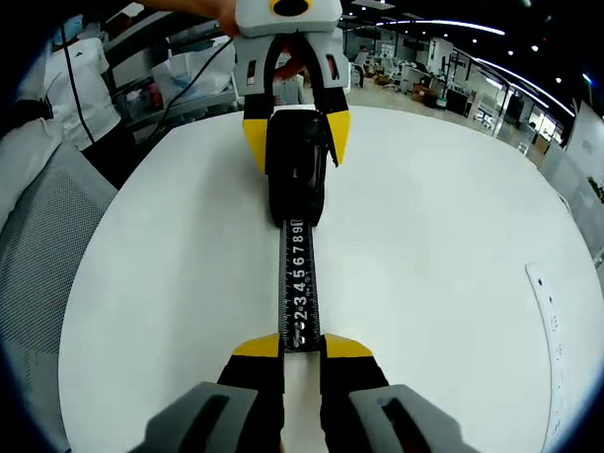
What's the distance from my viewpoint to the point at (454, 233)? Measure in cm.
roughly 17.5 cm
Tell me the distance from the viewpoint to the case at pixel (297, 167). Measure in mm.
roughly 146 mm
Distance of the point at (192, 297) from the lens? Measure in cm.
roughly 14.1 cm
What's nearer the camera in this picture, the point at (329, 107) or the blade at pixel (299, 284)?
the blade at pixel (299, 284)
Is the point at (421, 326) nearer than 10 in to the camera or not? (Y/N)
Y
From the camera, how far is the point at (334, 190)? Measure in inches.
roughly 8.4 in
